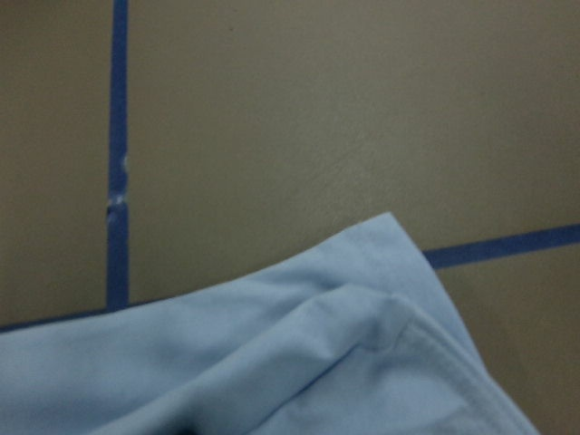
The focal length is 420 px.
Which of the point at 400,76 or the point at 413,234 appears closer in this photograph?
the point at 413,234

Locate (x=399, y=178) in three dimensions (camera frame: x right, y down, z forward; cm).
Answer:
(5.8, -2.0, 22.5)

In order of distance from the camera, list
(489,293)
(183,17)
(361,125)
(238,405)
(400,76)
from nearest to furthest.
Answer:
(238,405), (489,293), (361,125), (400,76), (183,17)

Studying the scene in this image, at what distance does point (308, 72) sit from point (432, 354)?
0.182 m

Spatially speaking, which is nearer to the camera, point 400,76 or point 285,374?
point 285,374

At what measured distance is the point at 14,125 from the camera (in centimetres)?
24.0

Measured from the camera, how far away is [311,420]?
0.530ft

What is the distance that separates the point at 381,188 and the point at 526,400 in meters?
0.114

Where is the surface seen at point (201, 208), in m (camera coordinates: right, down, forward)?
(-0.045, -0.004, 0.212)

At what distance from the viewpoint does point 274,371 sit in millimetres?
165

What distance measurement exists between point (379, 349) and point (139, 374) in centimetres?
9.9

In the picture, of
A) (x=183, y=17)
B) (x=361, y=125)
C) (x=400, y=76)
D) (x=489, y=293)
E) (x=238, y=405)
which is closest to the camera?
(x=238, y=405)

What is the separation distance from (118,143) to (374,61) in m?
0.167

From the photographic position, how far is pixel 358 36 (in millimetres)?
286

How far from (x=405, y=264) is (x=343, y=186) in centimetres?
5.3

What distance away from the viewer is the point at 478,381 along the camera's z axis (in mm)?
170

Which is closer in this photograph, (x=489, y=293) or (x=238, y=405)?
(x=238, y=405)

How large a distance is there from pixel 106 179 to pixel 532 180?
22.8cm

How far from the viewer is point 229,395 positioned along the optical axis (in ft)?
0.523

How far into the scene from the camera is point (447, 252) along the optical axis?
0.666 feet

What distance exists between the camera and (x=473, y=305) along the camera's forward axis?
0.189 m

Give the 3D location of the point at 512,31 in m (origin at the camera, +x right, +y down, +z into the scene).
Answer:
(0.155, -0.130, 0.293)

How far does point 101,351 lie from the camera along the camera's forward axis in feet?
0.567
